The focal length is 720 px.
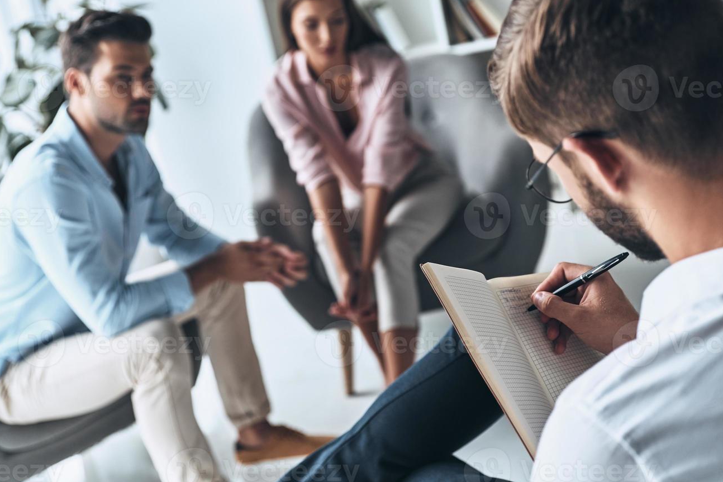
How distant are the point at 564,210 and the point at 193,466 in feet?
5.98

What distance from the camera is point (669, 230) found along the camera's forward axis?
56 cm

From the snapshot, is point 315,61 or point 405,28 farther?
point 405,28

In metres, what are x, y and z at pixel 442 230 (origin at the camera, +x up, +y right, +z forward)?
(0.03, 0.22, 1.96)

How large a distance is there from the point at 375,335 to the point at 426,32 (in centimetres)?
130

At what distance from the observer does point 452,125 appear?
218 centimetres

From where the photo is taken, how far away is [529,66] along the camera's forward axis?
1.89 feet

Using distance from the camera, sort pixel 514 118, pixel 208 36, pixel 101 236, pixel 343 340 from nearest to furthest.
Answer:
1. pixel 514 118
2. pixel 101 236
3. pixel 343 340
4. pixel 208 36

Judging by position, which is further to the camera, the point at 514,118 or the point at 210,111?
the point at 210,111

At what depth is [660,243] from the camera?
22.9 inches

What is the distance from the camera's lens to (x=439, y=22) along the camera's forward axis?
8.32ft

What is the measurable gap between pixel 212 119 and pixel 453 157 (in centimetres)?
97

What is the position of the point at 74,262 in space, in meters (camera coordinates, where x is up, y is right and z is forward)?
(-0.04, -0.53, 1.36)

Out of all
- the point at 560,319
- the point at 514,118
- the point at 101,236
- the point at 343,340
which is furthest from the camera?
the point at 343,340

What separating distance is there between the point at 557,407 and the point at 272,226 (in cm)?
151

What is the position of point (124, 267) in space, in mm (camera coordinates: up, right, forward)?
(-58, -516, 1586)

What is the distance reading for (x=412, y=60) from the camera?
2193 millimetres

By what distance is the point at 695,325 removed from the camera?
491 mm

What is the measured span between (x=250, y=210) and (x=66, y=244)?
1.41m

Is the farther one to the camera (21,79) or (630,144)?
(21,79)

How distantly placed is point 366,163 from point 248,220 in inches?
35.6

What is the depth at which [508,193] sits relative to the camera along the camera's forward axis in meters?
1.94

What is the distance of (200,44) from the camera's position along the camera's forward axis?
8.46 feet
